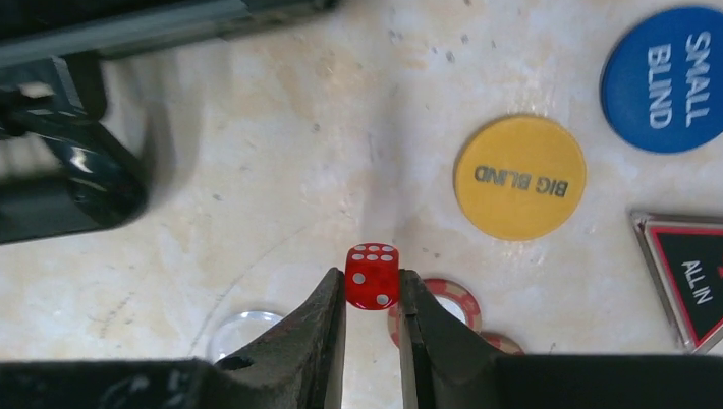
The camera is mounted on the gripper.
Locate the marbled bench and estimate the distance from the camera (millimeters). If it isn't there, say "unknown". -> <262, 121>, 169mm
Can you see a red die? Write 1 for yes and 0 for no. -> 1
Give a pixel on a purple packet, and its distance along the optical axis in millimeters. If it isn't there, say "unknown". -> unknown
